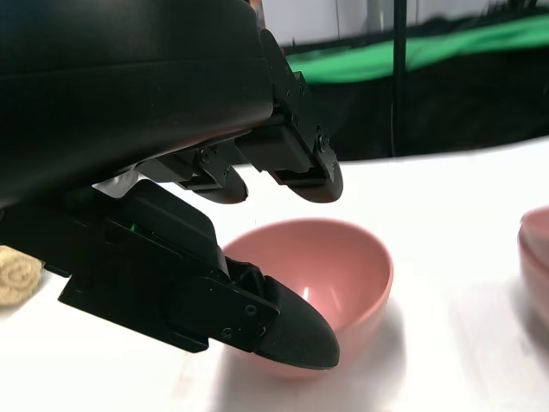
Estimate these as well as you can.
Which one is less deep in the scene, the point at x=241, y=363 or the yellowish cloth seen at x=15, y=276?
The point at x=241, y=363
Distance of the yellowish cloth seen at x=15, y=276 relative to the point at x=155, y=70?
27.6 cm
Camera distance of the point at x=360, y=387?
19.2 cm
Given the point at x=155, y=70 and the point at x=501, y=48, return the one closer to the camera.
The point at x=155, y=70
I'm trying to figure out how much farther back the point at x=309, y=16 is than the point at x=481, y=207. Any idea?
42.9 cm
